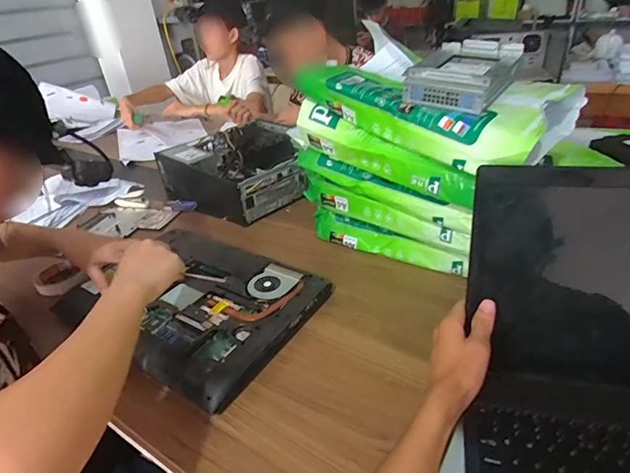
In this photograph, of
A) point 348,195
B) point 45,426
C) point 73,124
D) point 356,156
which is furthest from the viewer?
point 73,124

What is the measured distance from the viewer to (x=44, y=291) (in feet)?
2.399

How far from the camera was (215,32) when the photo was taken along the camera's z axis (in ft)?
5.064

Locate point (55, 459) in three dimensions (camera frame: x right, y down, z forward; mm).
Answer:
(-182, 156, 283)

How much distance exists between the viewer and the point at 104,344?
35.1 centimetres

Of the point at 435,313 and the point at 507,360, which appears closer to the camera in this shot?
the point at 507,360

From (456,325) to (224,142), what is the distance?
918 millimetres

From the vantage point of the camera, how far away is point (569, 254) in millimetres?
555

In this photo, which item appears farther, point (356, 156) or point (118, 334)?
point (356, 156)

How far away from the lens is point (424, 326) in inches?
22.75

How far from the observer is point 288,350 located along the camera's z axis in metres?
0.560

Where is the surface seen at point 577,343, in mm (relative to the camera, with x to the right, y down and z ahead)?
(304, 124, 468)

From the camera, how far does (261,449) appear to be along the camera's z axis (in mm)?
442

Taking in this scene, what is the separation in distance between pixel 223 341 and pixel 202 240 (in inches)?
9.84

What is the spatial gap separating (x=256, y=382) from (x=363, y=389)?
13.7 cm

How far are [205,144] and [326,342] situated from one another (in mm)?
828

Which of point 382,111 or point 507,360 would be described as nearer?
point 507,360

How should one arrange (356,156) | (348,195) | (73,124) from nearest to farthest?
(356,156) → (348,195) → (73,124)

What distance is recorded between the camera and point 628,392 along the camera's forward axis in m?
0.426

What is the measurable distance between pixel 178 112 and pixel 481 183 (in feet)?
4.232

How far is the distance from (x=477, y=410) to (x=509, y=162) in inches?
11.18

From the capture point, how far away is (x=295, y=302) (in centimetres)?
59.1

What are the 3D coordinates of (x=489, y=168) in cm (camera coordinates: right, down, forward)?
(20.3, -7.9, 46.9)
